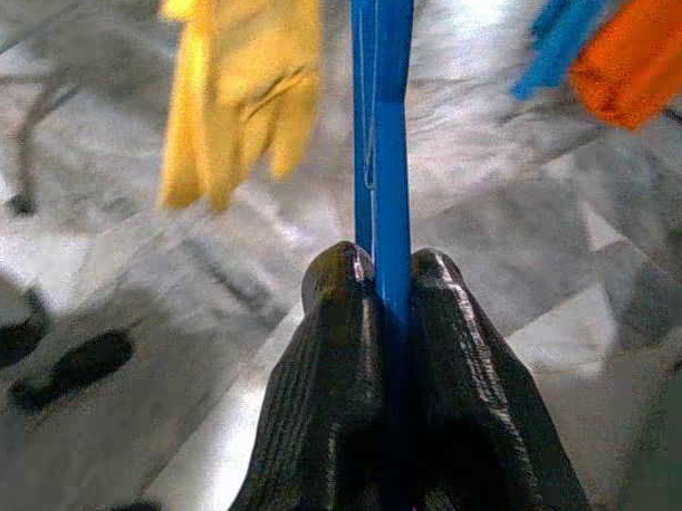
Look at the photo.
Between point column 460, row 227 and point column 426, row 505, the one closer to the camera is point column 426, row 505.
Comparing point column 630, row 326 with point column 387, row 151, the object at greater depth is point column 630, row 326.
From the viewpoint of this photo, point column 232, row 240 is 861 mm away.
Point column 532, row 103 appears at a camera distance of 1088 mm.
Point column 46, row 51 sits 987 mm from the camera.
The Euclidean distance from point column 630, row 326 to point column 532, row 103 measures 560 mm.
